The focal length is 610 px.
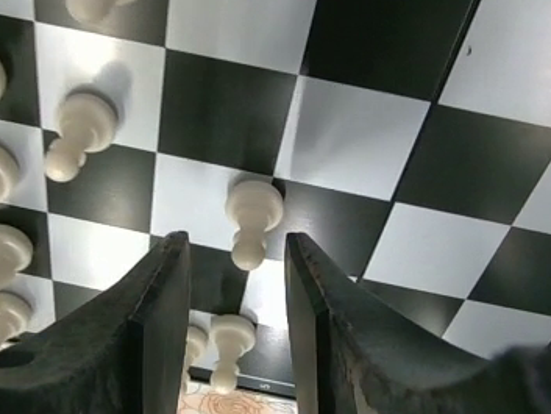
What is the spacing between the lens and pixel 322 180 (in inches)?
6.39

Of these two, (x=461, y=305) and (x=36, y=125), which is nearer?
(x=36, y=125)

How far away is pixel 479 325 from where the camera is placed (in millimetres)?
196

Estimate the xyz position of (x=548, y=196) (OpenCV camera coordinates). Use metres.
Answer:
(0.069, -0.003, 0.159)

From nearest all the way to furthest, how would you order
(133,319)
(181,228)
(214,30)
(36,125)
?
1. (133,319)
2. (214,30)
3. (36,125)
4. (181,228)

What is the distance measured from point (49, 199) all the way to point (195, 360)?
3.06 inches

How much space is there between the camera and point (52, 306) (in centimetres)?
21.1

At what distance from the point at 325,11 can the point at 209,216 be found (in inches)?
2.73

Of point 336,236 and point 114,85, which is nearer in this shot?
point 114,85

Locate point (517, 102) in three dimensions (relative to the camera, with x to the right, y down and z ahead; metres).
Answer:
(0.055, -0.024, 0.142)

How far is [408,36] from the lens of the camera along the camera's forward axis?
5.24 inches

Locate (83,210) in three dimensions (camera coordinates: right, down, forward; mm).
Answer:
(-57, 1, 178)

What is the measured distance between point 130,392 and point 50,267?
0.421 feet

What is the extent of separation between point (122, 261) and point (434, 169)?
99 millimetres

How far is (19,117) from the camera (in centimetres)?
15.7

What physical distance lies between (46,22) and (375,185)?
91 mm

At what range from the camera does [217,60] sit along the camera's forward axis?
14.1cm

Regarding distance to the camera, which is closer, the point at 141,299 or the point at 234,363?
the point at 141,299

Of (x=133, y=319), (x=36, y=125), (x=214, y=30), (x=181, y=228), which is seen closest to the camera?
(x=133, y=319)

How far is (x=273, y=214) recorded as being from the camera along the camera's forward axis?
0.16 metres

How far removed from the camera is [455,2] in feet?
0.42

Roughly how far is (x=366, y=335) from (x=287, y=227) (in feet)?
0.29

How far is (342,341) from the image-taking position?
0.09m
